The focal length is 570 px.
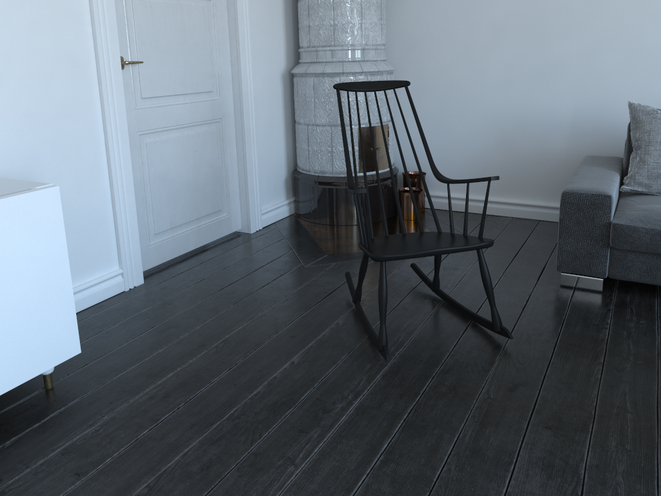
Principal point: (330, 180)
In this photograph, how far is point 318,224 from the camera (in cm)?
391

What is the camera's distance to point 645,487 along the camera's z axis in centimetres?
149

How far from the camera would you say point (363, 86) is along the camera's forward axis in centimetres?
275

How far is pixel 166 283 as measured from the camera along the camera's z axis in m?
2.96

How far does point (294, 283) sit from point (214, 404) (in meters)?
1.04

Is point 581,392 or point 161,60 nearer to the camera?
point 581,392

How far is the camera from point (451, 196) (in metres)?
4.13

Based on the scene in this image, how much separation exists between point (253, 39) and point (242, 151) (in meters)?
0.72

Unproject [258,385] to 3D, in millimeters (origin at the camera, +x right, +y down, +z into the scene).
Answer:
(-254, 724, 2003)

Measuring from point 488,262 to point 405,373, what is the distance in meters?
1.24

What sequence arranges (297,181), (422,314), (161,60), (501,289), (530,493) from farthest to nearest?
(297,181) → (161,60) → (501,289) → (422,314) → (530,493)

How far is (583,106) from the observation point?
142 inches

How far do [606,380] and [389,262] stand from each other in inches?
53.7

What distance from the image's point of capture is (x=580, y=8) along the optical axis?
350 cm

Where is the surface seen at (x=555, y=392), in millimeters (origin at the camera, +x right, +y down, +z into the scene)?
(756, 712, 1910)

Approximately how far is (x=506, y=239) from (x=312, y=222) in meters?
1.29

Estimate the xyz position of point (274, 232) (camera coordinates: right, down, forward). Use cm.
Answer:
(-37, 35, 378)

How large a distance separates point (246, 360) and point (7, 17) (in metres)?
1.65

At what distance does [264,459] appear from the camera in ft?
5.36

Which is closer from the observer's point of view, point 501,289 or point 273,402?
point 273,402

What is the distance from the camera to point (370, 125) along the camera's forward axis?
8.88 ft

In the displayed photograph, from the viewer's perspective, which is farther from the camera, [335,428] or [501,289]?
[501,289]

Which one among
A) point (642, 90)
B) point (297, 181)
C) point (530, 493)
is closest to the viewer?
point (530, 493)
